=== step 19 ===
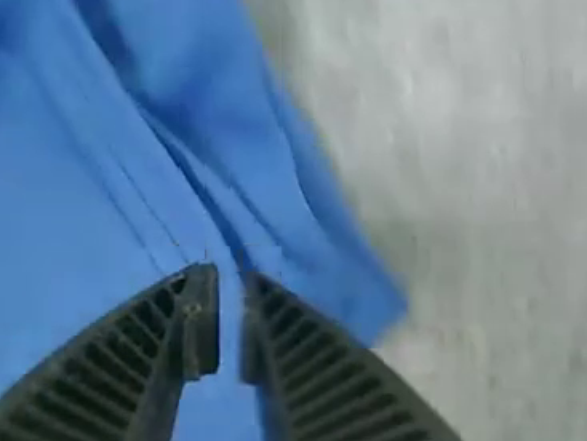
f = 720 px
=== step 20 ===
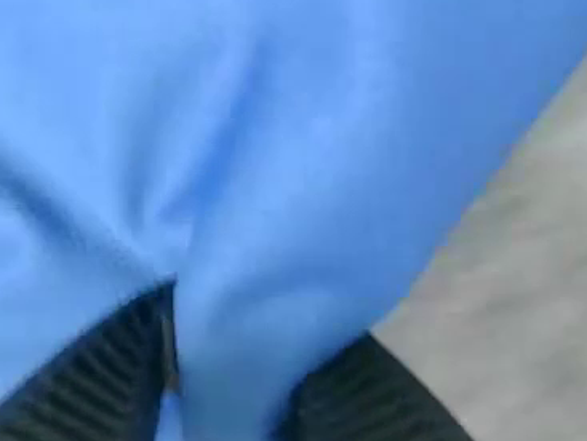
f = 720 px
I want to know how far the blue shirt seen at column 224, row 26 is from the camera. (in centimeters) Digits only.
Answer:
11.7
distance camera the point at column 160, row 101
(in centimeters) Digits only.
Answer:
12.4
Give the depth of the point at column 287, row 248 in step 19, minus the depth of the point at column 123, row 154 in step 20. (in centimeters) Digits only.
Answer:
8.5
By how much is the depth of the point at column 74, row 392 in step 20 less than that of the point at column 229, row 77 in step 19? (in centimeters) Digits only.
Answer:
10.2
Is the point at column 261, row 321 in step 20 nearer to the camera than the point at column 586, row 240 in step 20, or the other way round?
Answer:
point at column 261, row 321 in step 20
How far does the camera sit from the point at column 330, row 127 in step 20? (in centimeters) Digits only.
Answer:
11.1
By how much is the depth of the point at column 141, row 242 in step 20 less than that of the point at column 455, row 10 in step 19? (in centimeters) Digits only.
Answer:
7.7
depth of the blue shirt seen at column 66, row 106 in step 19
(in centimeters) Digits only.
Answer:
19.5
